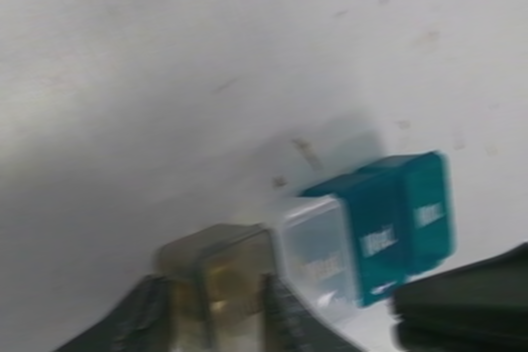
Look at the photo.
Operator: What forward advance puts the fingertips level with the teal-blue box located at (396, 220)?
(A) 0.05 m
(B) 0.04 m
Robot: (B)
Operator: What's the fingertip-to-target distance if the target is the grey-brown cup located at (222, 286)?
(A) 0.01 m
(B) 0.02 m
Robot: (A)
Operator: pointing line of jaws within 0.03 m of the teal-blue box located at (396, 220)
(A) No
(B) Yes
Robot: (A)
